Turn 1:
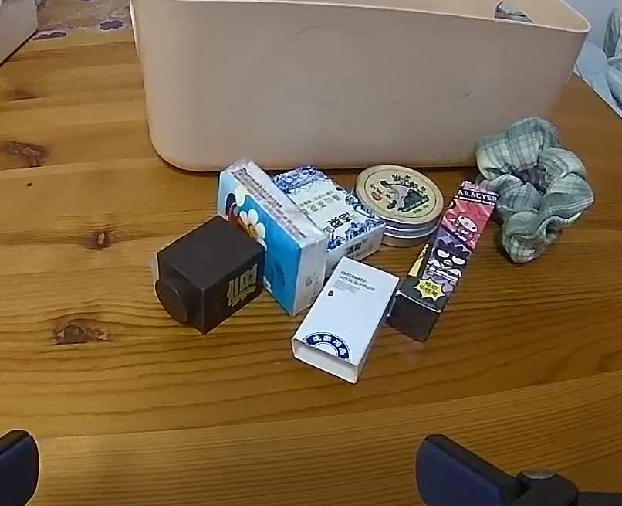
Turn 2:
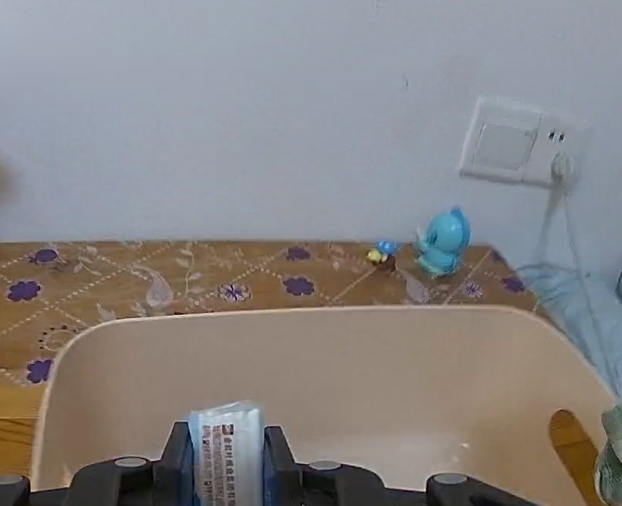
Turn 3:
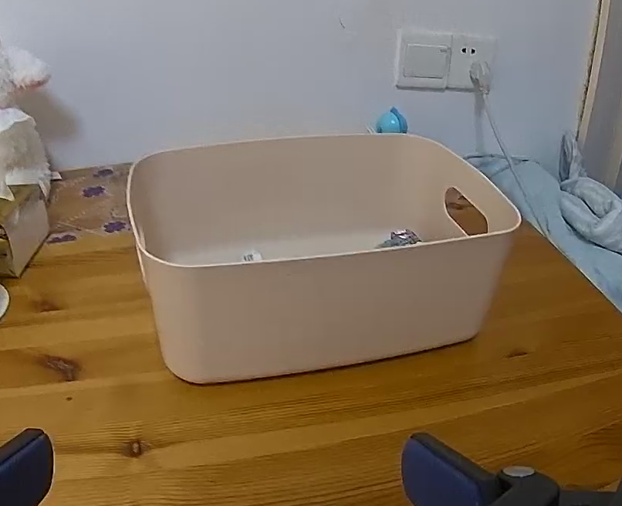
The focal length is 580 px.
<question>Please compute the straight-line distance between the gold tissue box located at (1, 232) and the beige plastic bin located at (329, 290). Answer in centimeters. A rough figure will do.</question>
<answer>33 cm</answer>
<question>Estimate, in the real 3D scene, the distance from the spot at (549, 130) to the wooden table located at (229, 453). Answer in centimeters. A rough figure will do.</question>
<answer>85 cm</answer>
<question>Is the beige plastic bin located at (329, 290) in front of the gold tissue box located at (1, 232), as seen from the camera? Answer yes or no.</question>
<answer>yes</answer>
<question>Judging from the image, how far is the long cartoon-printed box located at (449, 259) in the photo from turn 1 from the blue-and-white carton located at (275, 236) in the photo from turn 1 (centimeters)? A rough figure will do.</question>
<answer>9 cm</answer>
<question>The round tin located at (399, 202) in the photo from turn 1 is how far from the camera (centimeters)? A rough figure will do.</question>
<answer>32 cm</answer>
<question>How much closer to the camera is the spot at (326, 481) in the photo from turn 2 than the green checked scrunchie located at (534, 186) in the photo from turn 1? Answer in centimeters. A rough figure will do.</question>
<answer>24 cm</answer>
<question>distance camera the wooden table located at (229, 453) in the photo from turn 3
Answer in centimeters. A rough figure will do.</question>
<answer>38 cm</answer>
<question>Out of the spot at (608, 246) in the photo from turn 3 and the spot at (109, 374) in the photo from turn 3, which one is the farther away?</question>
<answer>the spot at (608, 246) in the photo from turn 3</answer>
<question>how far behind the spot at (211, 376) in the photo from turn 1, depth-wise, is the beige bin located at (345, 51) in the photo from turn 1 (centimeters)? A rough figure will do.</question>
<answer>4 cm</answer>
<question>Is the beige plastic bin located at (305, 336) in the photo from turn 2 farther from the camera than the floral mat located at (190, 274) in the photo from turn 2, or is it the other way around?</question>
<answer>the floral mat</answer>
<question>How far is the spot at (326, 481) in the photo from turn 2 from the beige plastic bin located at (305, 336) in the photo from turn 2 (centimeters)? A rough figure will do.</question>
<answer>22 cm</answer>
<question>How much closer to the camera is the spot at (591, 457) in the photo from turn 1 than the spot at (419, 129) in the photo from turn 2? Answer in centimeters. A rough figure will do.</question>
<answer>34 cm</answer>
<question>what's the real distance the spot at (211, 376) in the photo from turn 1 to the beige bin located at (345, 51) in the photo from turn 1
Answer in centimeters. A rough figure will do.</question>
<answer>18 cm</answer>
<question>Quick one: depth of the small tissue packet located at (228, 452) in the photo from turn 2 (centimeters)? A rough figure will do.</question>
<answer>13 cm</answer>
